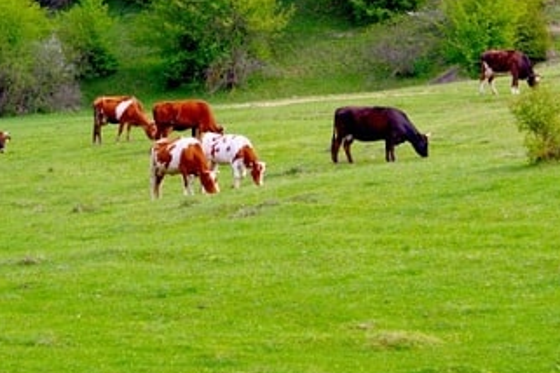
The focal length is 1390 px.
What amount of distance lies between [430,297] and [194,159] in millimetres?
14493

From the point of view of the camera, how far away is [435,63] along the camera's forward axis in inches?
3081

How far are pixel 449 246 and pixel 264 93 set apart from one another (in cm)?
5272

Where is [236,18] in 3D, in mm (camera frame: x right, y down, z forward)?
(-2502, -9675, 79818)

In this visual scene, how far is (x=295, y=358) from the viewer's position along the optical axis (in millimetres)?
19602

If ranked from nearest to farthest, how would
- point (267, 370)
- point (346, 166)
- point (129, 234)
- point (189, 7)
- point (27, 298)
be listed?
1. point (267, 370)
2. point (27, 298)
3. point (129, 234)
4. point (346, 166)
5. point (189, 7)

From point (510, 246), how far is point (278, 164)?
15364mm

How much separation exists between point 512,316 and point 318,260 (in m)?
5.39

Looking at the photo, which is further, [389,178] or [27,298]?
[389,178]

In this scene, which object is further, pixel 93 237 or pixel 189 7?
pixel 189 7

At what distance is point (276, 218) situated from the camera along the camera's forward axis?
99.9 feet

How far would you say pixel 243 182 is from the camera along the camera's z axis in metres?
38.1

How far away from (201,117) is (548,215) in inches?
832

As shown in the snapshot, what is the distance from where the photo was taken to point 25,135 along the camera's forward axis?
54120mm

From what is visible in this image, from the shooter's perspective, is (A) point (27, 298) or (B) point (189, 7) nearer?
(A) point (27, 298)

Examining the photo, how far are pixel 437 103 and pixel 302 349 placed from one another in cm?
3267

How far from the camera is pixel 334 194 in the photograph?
32.2 meters

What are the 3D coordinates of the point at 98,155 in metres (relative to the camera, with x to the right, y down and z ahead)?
(-5.99, -1.01, 45.69)

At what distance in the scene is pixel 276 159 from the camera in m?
41.3

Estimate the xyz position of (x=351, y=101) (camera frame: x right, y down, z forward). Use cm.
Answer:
(288, -343, 5670)

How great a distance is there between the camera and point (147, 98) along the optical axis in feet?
260

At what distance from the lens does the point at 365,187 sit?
32.6 m

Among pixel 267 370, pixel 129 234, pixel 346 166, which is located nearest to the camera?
pixel 267 370
